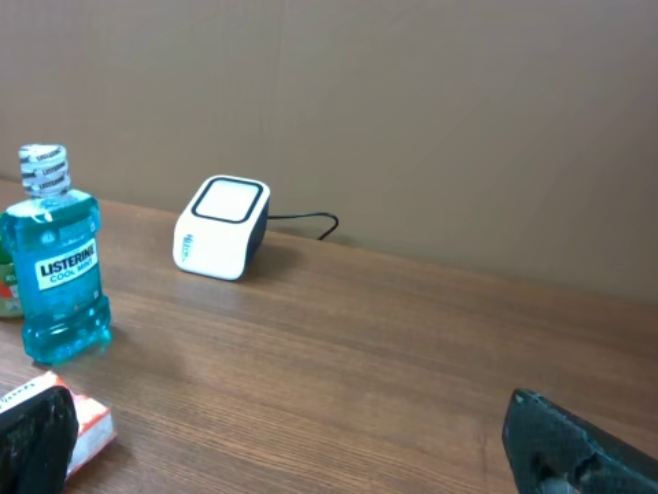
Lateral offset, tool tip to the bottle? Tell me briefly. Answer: Approximately 17.8 centimetres to the left.
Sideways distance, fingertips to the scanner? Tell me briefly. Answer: Roughly 8.2 centimetres to the left for the scanner.
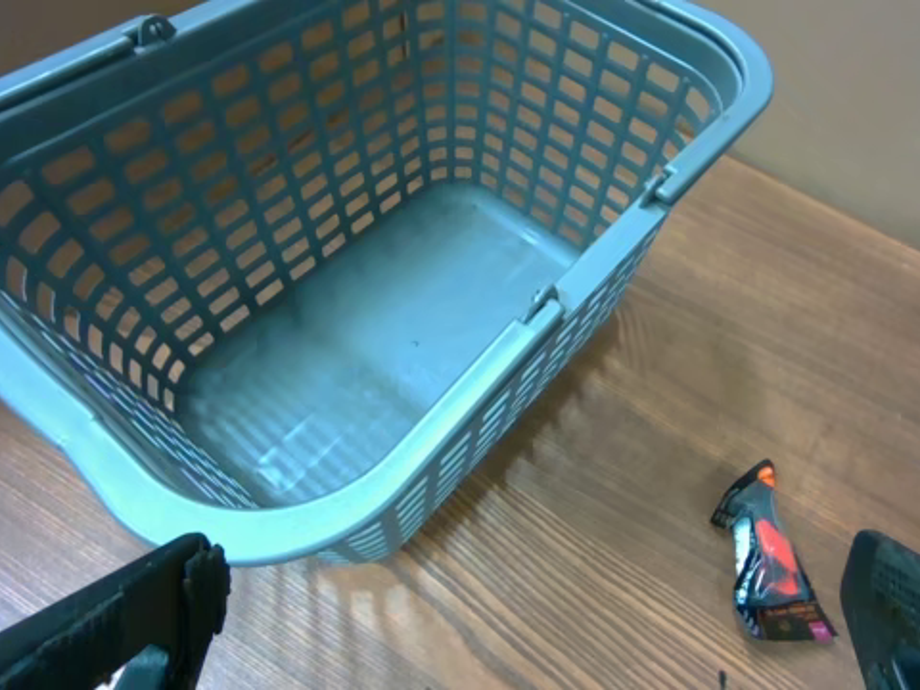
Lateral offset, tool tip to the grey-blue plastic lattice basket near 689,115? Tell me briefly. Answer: Approximately 11.1 centimetres to the right.
